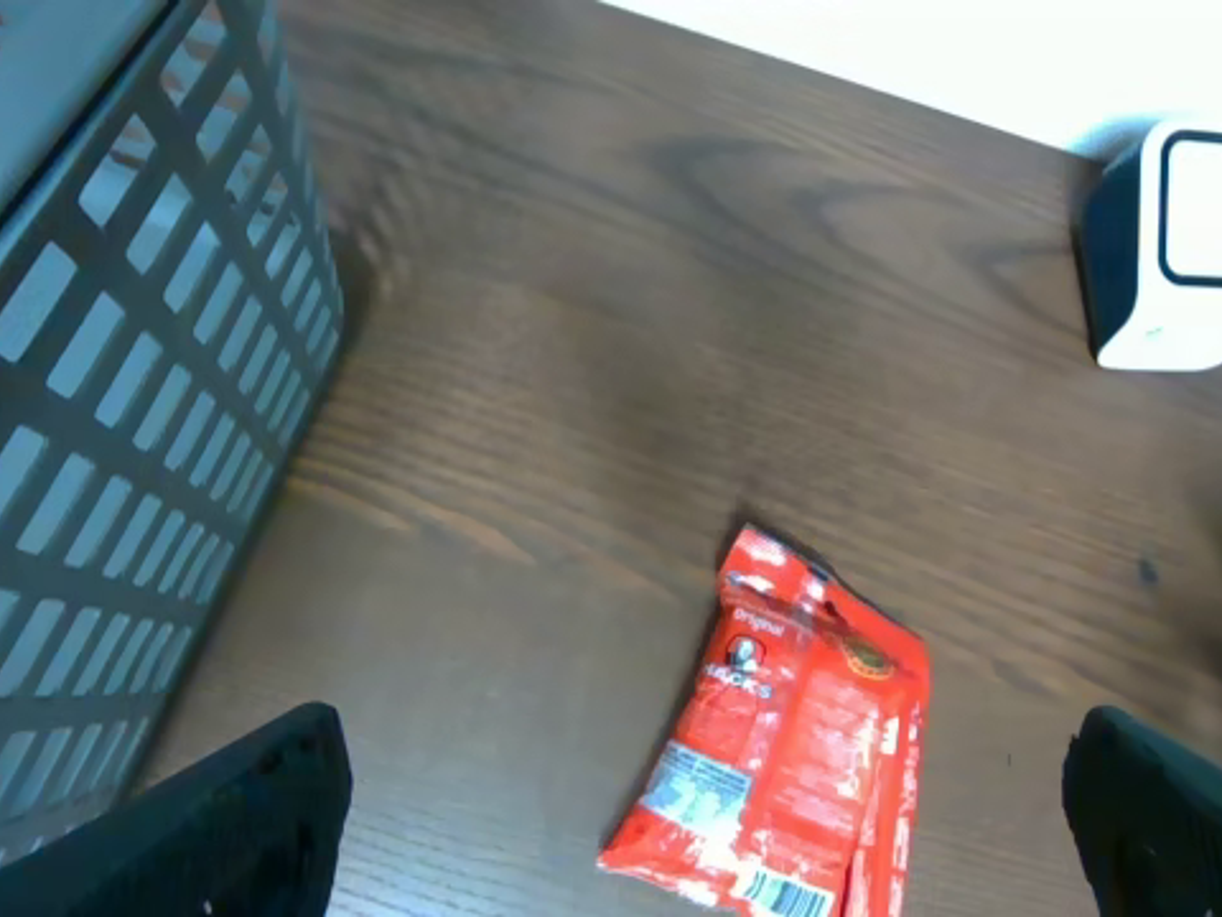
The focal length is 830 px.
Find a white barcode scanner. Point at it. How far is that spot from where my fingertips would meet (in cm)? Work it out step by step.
Where the fingertips would meet: pixel (693, 751), depth ≈ 9.5 cm
White barcode scanner: pixel (1179, 233), depth ≈ 44.6 cm
Ahead = object depth − fingertip depth = 44.6 − 9.5 = 35.1 cm
Right of the fingertips ≈ 26.1 cm
Down from the fingertips ≈ -15.6 cm
Total distance = √(ahead² + right² + down²) = √(35.1² + 26.1² + (-15.6)²) = 46.4 cm
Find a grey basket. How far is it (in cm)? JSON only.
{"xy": [115, 306], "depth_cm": 20.1}
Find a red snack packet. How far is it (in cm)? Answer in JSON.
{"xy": [765, 829], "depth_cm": 36.1}
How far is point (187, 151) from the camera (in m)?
0.210
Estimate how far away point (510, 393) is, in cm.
43.7
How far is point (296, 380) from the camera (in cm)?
35.0
